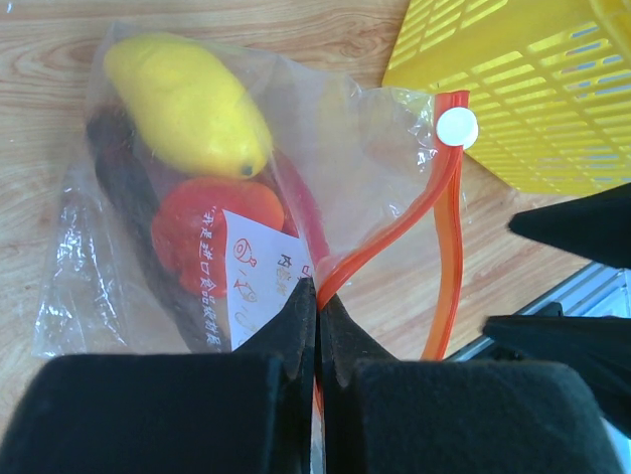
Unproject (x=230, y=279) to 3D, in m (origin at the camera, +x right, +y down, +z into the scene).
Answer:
(-0.042, 0.021, 0.197)

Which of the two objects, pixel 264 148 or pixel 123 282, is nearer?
pixel 264 148

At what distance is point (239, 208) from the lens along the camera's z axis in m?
0.213

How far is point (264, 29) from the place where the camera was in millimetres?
342

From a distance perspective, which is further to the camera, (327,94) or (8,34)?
(327,94)

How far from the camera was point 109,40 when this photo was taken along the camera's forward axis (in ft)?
0.921

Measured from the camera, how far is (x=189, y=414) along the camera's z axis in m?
0.031

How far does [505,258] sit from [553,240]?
0.319m

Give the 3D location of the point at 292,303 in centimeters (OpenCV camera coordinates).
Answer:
(-0.7, 2.0, 11.7)

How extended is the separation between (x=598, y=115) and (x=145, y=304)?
371 millimetres

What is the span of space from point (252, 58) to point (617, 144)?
1.012 ft

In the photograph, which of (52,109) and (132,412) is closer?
(132,412)

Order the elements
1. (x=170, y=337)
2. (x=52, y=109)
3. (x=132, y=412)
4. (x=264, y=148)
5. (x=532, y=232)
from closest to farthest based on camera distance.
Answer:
(x=132, y=412)
(x=532, y=232)
(x=264, y=148)
(x=52, y=109)
(x=170, y=337)

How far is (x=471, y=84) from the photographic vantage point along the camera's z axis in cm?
31.8

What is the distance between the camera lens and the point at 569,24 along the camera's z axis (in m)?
0.225

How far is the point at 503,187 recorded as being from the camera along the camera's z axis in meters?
0.508

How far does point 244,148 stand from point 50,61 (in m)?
0.157

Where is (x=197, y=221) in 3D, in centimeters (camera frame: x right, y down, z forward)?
(-6.3, -0.8, 21.2)

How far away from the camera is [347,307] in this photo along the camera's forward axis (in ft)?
1.287

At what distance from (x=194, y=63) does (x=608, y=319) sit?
0.834 ft

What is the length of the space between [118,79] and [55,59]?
5.3cm

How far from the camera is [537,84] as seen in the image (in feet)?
0.937

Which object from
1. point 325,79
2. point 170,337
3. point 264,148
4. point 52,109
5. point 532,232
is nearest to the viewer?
point 532,232
